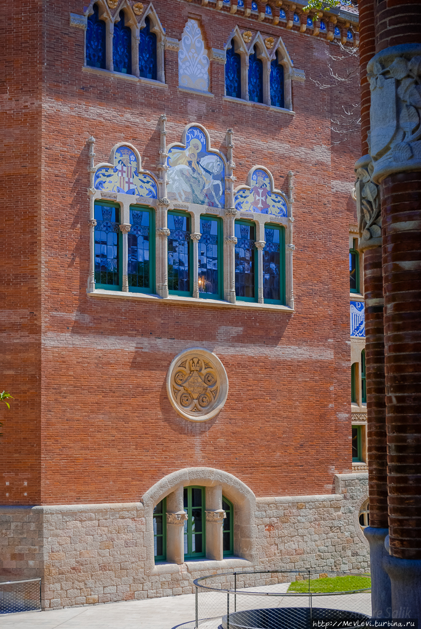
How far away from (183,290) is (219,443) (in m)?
3.73

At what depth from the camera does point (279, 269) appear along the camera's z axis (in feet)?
70.0

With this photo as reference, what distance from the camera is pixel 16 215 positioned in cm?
1798

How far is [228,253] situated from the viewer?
2023 cm

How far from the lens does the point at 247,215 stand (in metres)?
20.7

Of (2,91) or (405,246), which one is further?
(2,91)

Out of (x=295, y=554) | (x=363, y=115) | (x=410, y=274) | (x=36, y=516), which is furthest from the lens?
(x=295, y=554)

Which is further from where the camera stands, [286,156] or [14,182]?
[286,156]

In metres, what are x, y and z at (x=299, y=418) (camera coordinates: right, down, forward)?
(2.24, 2.62, 20.95)

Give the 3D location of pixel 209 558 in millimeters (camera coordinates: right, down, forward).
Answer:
(-29, 5728, 19391)

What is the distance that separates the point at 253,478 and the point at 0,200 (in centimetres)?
879

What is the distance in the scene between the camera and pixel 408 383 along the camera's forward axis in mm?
8578

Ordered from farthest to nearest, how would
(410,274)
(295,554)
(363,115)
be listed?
(295,554) > (363,115) > (410,274)

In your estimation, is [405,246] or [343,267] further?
[343,267]

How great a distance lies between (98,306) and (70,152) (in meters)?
3.51

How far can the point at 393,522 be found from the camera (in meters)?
8.68

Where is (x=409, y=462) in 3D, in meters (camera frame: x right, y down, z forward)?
(2.04, 1.52, 8.48)

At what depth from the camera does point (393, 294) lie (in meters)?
8.85

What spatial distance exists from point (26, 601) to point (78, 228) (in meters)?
7.91

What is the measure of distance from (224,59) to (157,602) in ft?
42.8

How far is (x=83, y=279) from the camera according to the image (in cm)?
1823

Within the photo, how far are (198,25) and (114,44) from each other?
8.46ft

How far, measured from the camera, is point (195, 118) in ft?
66.8
